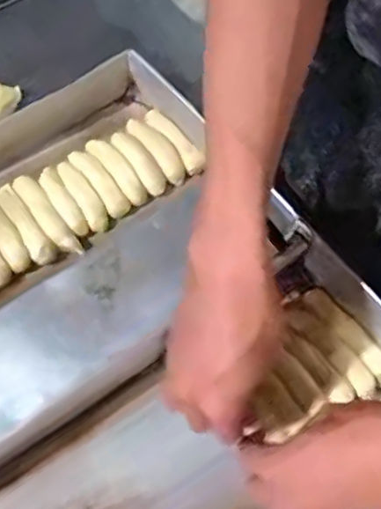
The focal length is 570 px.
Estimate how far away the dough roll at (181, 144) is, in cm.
58.1
